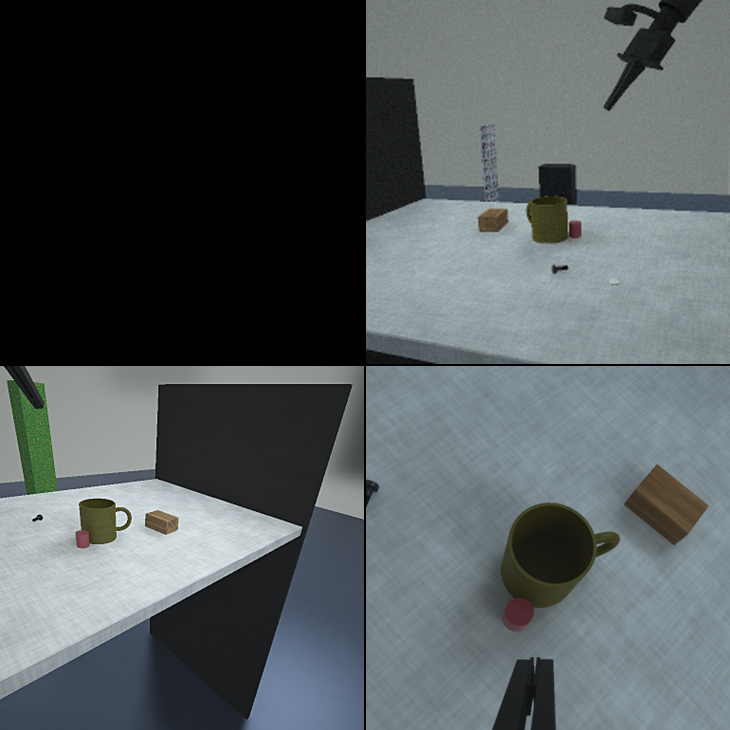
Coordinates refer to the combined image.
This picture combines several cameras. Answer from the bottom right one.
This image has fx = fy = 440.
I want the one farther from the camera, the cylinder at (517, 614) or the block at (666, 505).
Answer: The block is farther.
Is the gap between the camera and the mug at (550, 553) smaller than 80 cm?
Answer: yes
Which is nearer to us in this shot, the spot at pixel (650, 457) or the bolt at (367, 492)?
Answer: The bolt at (367, 492) sits closer.
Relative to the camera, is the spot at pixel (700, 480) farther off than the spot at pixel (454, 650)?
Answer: yes
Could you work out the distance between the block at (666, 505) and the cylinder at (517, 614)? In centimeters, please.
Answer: Best guess: 20 cm.
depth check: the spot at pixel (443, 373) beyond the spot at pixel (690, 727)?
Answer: yes
